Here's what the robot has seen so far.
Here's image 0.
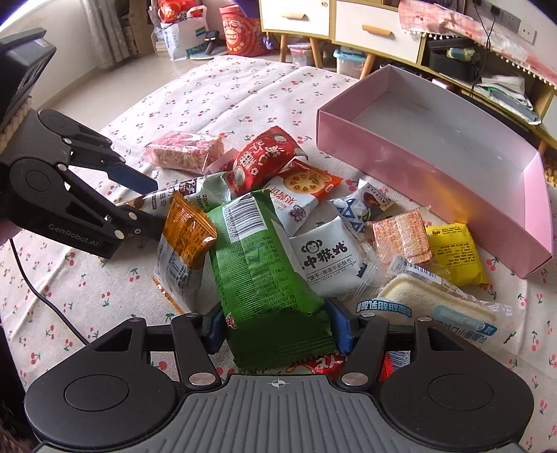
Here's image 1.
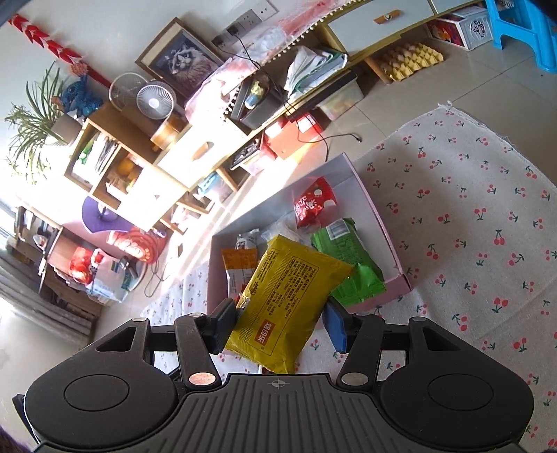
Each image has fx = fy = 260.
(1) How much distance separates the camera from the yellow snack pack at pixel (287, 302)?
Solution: 128 millimetres
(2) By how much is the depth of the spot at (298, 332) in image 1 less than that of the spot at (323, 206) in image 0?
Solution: 82 millimetres
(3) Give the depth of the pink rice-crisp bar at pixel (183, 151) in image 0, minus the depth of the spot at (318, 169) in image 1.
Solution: -124 millimetres
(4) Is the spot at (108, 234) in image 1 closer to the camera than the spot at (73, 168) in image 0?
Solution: Nope
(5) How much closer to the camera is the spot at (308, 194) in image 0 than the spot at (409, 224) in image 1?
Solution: 66 millimetres
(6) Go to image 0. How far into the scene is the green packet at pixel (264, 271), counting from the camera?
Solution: 113 millimetres
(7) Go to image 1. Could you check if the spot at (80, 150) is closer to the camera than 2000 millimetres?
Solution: Yep
